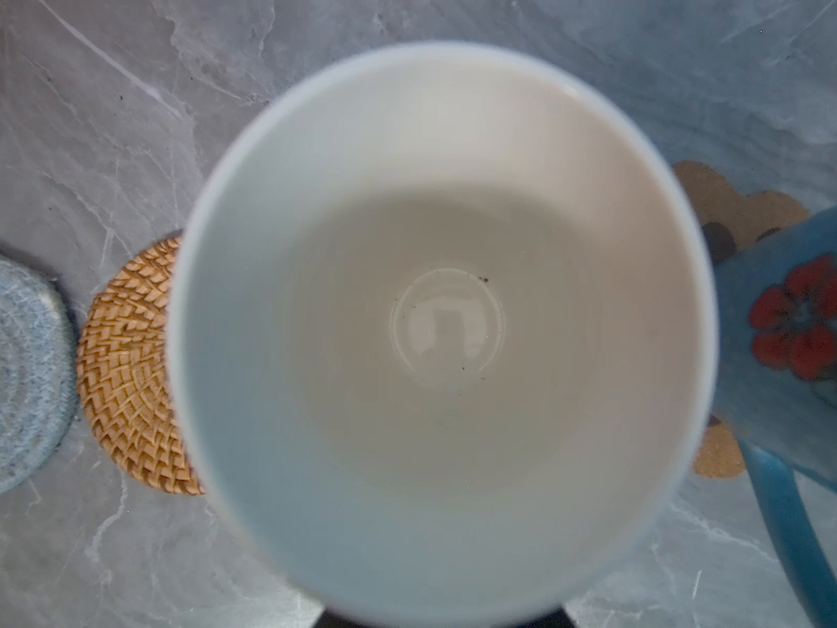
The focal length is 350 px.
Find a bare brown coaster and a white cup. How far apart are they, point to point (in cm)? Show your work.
Bare brown coaster: pixel (738, 219), depth ≈ 15.6 cm
White cup: pixel (442, 321), depth ≈ 14.6 cm
Gap across the image ≈ 13.8 cm
Depth gap = 15.6 - 14.6 = 1.0 cm
Straight-line distance = √(gap across the image² + depth gap²) = √(13.8² + 1.0²) = 13.8 cm
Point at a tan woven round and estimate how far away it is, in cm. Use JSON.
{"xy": [121, 345], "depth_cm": 15.7}
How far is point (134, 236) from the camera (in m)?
0.167
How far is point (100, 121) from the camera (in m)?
0.172
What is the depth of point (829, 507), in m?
0.154
